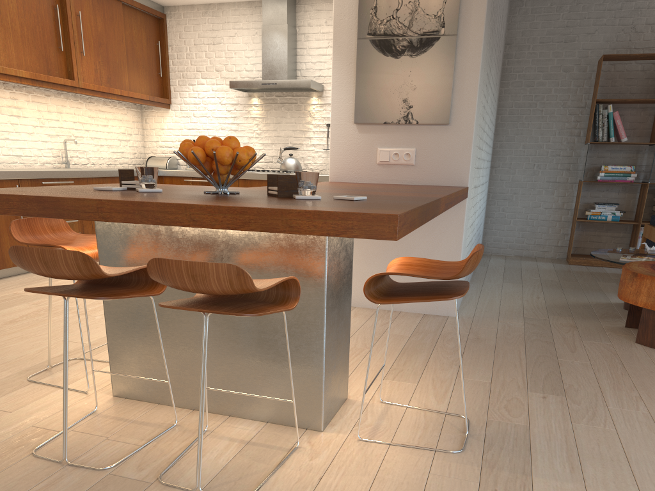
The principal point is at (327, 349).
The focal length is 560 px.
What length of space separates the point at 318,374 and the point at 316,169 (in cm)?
516

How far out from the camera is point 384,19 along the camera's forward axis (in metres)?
3.63

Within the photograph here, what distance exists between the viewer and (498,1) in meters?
4.43

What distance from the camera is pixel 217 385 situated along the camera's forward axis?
238cm

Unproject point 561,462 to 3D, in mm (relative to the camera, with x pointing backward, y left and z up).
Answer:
(-2099, -882, -426)

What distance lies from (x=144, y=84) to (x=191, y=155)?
5.48m

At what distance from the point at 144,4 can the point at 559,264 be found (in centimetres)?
567

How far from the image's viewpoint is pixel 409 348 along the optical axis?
3353 millimetres

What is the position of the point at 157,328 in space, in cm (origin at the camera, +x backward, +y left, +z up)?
(-239, 73, 9)

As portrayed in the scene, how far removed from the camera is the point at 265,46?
6.29 m

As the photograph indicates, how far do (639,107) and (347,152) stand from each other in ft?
13.6

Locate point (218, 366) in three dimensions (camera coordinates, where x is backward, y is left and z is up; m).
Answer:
(-2.35, 0.46, -0.07)

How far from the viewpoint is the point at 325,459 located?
2073 millimetres

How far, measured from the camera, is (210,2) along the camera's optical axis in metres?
6.58

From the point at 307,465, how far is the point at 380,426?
445mm

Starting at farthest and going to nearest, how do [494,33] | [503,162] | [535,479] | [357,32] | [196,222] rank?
[503,162] → [494,33] → [357,32] → [535,479] → [196,222]

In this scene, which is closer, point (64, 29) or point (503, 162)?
point (64, 29)

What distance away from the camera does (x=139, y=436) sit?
2207 millimetres

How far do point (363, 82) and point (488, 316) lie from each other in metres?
1.86

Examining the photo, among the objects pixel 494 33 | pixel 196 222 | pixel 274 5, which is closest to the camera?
pixel 196 222

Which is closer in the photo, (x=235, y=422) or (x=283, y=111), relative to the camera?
(x=235, y=422)

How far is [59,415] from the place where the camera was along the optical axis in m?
2.37

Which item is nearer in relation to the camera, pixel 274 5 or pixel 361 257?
pixel 361 257
